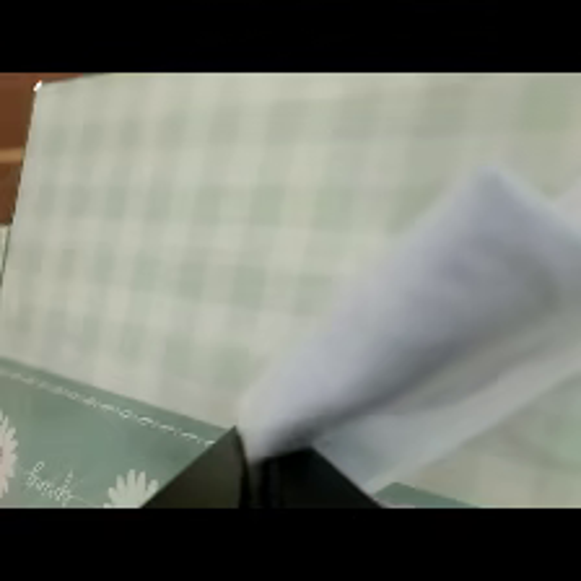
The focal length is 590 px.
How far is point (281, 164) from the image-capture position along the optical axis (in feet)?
1.835

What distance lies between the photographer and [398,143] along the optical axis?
1.607 feet

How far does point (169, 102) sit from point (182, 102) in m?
0.021

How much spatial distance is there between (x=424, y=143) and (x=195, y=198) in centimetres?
24.7

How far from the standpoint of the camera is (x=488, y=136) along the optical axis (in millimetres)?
444

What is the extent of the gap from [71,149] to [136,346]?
11.45 inches

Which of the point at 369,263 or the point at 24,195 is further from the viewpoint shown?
the point at 24,195

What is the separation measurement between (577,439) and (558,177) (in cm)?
17.8

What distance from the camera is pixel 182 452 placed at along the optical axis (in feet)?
2.032

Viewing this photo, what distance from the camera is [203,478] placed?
14.6 centimetres

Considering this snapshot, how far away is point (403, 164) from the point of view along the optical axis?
1.595 feet

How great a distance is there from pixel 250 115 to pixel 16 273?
0.435 metres

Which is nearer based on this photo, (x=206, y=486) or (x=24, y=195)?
(x=206, y=486)

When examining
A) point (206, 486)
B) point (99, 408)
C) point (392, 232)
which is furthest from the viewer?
point (99, 408)

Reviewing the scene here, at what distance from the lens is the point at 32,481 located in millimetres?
788

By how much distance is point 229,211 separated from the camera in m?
0.596

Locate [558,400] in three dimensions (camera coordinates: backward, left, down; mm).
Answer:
(-400, -205, 52)

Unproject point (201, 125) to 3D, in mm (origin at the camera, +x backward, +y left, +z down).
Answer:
(-630, 54, -209)

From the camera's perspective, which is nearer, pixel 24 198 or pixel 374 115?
pixel 374 115

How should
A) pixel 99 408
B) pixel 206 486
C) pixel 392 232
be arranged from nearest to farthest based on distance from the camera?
pixel 206 486
pixel 392 232
pixel 99 408

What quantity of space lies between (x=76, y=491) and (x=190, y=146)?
0.433 meters

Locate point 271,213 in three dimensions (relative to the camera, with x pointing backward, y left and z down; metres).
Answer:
(-0.564, -0.018, -0.103)

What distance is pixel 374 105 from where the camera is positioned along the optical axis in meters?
0.507
